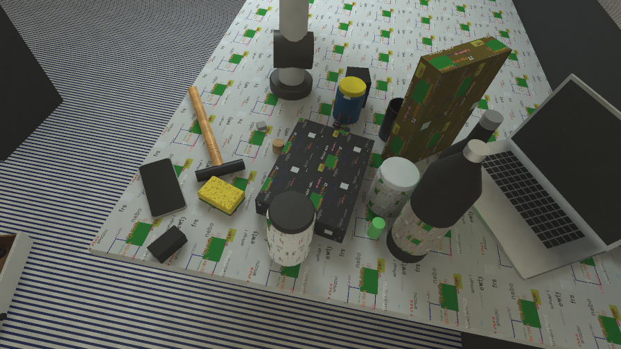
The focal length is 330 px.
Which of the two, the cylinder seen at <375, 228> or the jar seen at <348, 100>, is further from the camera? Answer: the jar
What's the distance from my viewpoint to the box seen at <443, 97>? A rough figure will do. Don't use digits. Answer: sixty-five centimetres
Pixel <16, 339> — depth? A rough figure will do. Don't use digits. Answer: one hundred twenty-two centimetres
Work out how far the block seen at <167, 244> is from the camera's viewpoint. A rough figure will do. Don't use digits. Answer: sixty-two centimetres
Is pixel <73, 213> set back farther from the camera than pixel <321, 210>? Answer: yes
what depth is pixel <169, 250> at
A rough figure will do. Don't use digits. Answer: sixty-two centimetres
